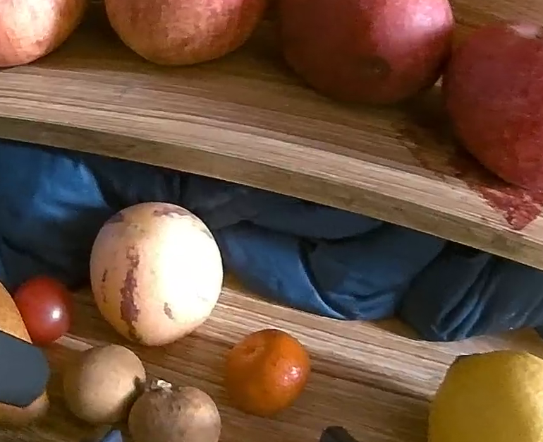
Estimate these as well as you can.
1. Estimate the distance between the camera and pixel (276, 163). In inches, please. Roughly is fine.
7 inches
2. Estimate the distance between the camera and pixel (95, 162). In inches, please. Roughly is fine.
8 inches
3. Estimate the distance between the camera and pixel (82, 65). In inches, please. Roughly is fine.
8 inches
4. Estimate the distance between the camera and pixel (480, 291). In inches, please. Roughly is fine.
8 inches
5. Estimate the distance between the camera and pixel (438, 104). In inches, please. Roughly is fine.
8 inches
6. Estimate the distance between the camera and pixel (108, 211). In inches, please. Roughly is fine.
8 inches
7. what is distance of pixel (111, 36) to the camera
In inches, please. Roughly is fine.
9 inches
